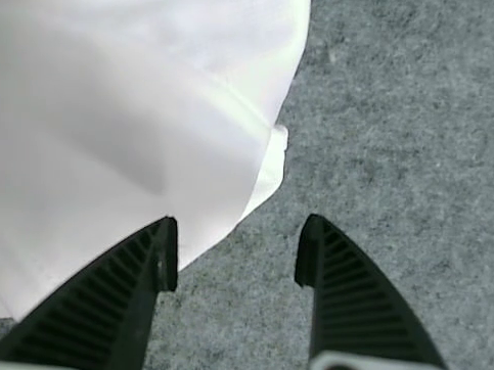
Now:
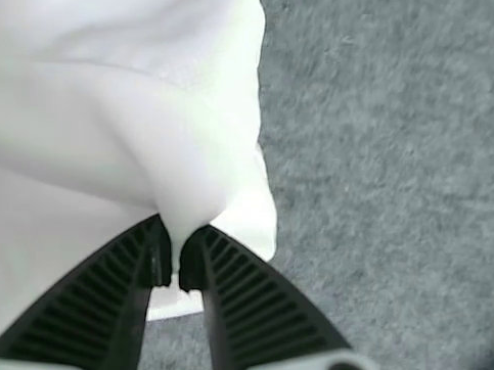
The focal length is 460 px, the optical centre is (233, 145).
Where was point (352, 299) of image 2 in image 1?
[433, 294]
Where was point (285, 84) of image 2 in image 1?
[375, 35]
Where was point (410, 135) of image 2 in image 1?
out of view
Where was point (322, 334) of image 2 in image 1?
on the gripper
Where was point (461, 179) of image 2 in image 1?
out of view
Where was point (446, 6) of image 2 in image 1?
out of view
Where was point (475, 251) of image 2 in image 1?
out of view
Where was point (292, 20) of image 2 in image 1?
out of view
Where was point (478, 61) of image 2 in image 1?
out of view
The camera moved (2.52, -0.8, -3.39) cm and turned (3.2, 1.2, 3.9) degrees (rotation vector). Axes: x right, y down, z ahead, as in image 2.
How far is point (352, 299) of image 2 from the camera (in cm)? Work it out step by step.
Same point in image 1: (433, 294)
Lens distortion: small
Corrected for the turn = (433, 294) rotated by (-3.2, -1.2, -3.9) degrees = (436, 308)
Disparity in x = 436 - 352 = 84 px
Pixels from centre = 436 - 233 = 203 px
Depth = (focal length * move right - pixels from centre * move ahead) / disparity = (460 * 2.52 - 203 * (-3.39)) / 84 = (1159.2 - (-688.17)) / 84 = 1847.37 / 84 = 22.0 cm
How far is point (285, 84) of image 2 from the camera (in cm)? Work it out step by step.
Same point in image 1: (375, 35)
Lens distortion: small
Corrected for the turn = (375, 35) rotated by (-3.2, -1.2, -3.9) degrees = (356, 54)
Disparity in x = 356 - 285 = 71 px
Pixels from centre = 356 - 233 = 123 px
Depth = (focal length * move right - pixels from centre * move ahead) / disparity = (460 * 2.52 - 123 * (-3.39)) / 71 = (1159.2 - (-416.97)) / 71 = 1576.17 / 71 = 22.2 cm
